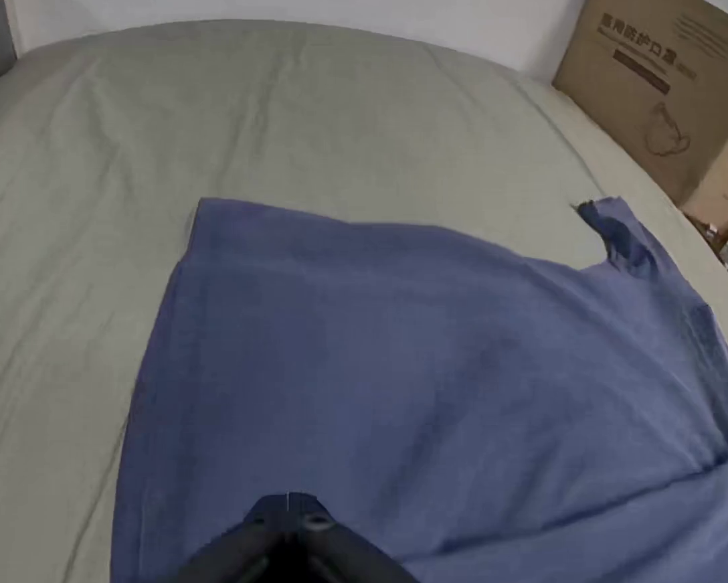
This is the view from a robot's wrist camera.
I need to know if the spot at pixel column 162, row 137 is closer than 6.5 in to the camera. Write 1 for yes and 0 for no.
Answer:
0
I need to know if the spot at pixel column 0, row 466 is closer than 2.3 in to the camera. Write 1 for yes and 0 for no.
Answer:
0
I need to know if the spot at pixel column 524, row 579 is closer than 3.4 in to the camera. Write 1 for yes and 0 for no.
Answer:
0
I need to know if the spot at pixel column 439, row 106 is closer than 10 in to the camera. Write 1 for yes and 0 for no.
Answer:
0
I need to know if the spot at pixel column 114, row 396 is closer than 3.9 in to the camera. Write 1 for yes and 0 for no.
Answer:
0
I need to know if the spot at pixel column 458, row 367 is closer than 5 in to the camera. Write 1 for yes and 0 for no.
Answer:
0
